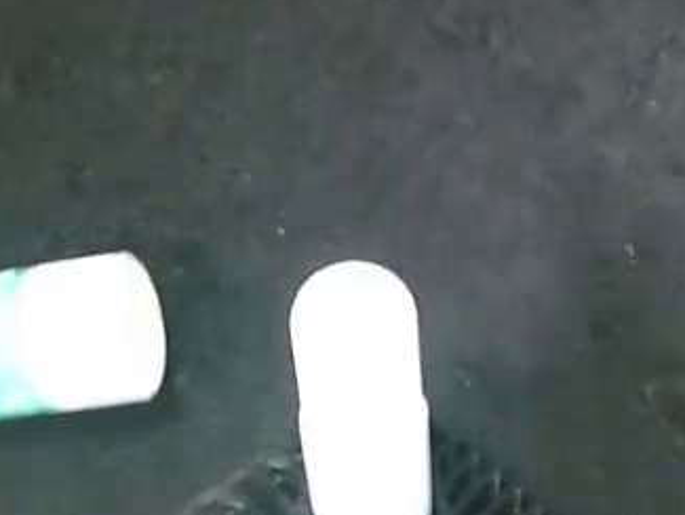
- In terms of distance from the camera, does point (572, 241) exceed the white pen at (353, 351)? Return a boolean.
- true
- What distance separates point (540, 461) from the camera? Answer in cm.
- Looks like 14.4 cm.
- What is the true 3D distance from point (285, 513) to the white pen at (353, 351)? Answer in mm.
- Approximately 21 mm.
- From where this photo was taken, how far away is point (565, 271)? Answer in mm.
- Looks like 139 mm.
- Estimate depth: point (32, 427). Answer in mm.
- That's 152 mm.
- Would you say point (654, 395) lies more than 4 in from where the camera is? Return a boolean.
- true
